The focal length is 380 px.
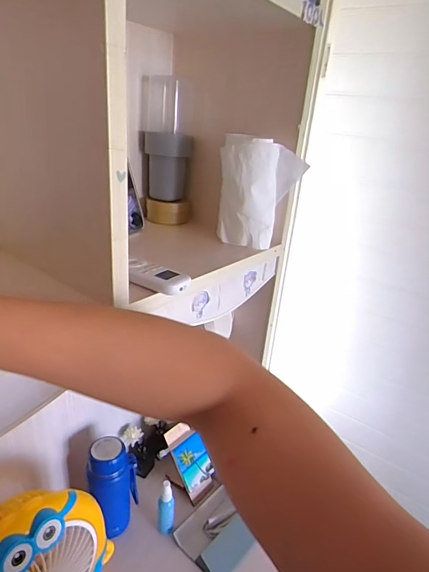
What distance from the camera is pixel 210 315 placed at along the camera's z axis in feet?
1.71

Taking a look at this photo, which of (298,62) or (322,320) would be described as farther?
(322,320)

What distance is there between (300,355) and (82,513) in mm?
1336

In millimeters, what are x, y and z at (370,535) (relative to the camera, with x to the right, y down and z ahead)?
(97, 156, 239)

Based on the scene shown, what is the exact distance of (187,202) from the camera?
0.70 meters

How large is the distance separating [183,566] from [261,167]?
729mm

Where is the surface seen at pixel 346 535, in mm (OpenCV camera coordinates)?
(84, 158, 242)

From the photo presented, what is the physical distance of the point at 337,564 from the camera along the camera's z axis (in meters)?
0.24

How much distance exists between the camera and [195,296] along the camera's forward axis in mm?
483

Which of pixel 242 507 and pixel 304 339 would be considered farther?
pixel 304 339

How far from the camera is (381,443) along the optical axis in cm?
156.5

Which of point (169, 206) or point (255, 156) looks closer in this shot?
point (255, 156)

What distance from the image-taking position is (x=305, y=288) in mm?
1591

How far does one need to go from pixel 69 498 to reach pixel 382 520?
0.49 metres

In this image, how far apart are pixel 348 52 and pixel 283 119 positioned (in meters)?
0.92

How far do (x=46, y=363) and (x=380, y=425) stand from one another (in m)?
1.58

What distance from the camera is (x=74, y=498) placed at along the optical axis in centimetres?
57.2

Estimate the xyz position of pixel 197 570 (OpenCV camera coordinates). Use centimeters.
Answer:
(-3.2, 53.1, 71.3)

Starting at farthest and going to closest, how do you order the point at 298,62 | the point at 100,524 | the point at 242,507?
the point at 100,524 → the point at 298,62 → the point at 242,507

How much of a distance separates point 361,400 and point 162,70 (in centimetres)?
140.3

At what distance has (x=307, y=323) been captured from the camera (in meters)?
1.65

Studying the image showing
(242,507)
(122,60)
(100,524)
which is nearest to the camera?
(242,507)

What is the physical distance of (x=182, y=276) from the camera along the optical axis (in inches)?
16.57
